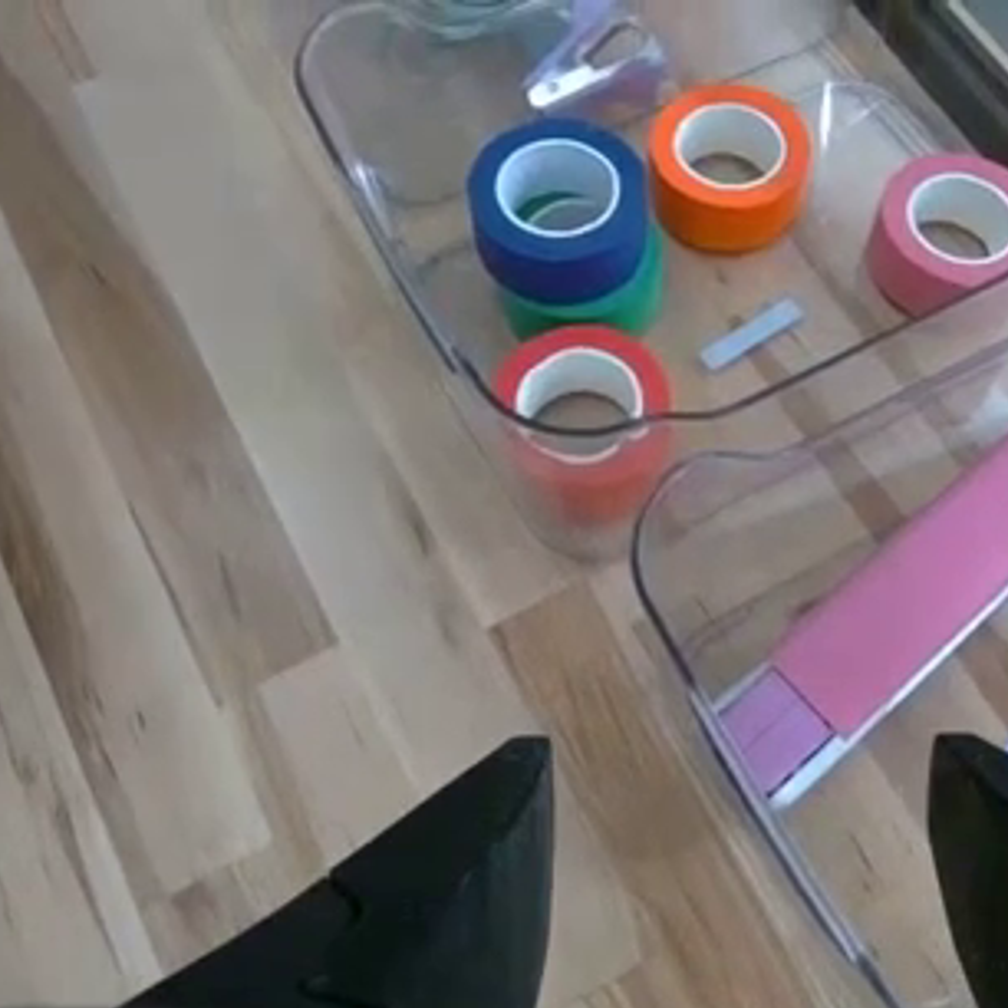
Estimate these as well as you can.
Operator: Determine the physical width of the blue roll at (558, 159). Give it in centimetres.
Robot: 5.9
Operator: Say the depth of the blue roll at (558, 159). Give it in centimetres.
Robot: 37.3
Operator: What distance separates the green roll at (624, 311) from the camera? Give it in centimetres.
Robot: 38.5
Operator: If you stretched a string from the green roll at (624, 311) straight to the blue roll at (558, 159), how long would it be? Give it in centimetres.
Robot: 5.6
